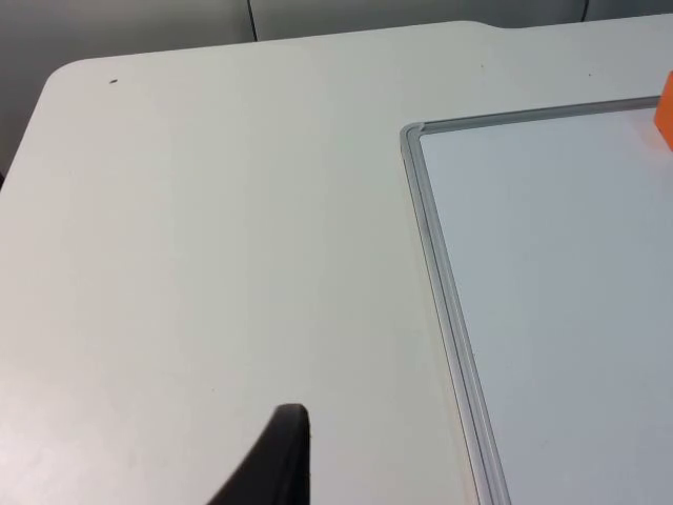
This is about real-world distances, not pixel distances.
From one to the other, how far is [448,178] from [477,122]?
0.083 meters

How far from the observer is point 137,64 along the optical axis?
727 mm

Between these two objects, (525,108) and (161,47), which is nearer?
(525,108)

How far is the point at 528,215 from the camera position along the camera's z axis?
52.4 centimetres

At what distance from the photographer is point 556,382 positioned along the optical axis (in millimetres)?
423

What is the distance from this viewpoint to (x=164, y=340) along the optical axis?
1.532 ft

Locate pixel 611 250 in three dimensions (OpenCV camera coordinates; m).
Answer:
(0.206, -0.010, 0.493)

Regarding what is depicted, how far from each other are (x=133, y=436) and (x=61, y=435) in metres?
0.047

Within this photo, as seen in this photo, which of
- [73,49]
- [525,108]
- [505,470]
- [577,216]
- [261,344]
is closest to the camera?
[505,470]

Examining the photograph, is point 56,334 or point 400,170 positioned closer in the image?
point 56,334

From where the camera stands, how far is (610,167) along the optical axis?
0.554 meters

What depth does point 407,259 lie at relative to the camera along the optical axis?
503 mm

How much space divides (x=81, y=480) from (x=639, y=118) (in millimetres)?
545

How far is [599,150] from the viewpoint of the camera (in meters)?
0.570

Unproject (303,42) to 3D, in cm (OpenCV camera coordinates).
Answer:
(-4.2, -25.2, 73.8)

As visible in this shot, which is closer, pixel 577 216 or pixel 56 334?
pixel 56 334

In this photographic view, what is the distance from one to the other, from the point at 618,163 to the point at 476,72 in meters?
0.187

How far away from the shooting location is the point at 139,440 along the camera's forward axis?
1.361ft

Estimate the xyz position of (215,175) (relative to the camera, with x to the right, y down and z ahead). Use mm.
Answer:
(-114, -81, 588)

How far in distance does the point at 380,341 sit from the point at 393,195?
5.98 inches

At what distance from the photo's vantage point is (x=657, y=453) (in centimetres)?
38.7

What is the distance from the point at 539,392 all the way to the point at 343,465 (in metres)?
0.135

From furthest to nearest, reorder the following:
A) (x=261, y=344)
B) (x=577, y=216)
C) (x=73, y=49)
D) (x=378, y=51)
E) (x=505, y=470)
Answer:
(x=73, y=49) > (x=378, y=51) > (x=577, y=216) > (x=261, y=344) > (x=505, y=470)
